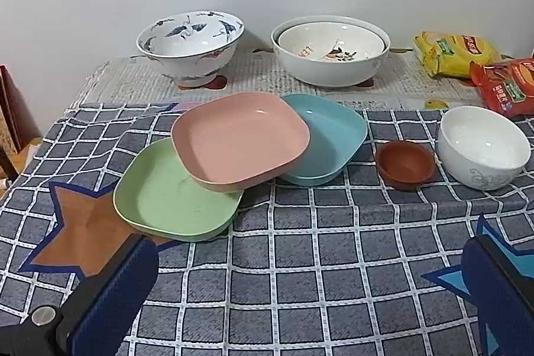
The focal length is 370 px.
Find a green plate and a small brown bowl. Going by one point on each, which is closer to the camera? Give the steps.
Green plate: pixel (157, 196), depth ≈ 38.6 cm
Small brown bowl: pixel (404, 164), depth ≈ 42.9 cm
Depths: 38.6 < 42.9
Closer: green plate
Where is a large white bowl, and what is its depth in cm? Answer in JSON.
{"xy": [482, 148], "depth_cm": 44.2}
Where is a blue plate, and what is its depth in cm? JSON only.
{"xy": [338, 129], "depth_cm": 47.7}
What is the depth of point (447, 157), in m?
0.398
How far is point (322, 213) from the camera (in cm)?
35.8
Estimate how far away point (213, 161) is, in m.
0.397
